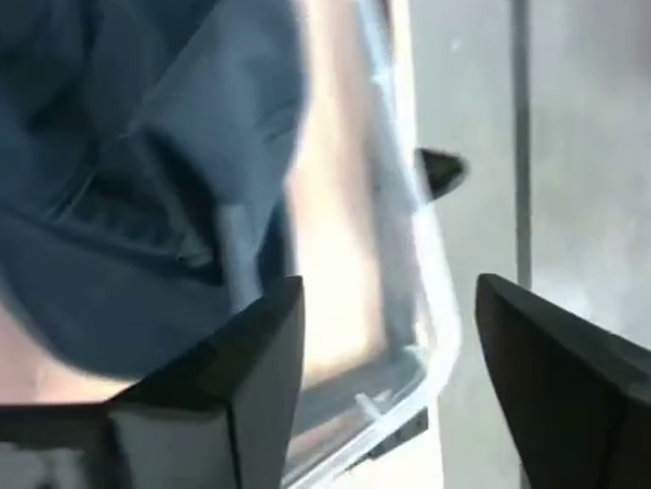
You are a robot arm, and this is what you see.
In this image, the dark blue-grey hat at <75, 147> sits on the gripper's left.
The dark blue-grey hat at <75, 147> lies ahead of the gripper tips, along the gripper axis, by 0.133 metres.
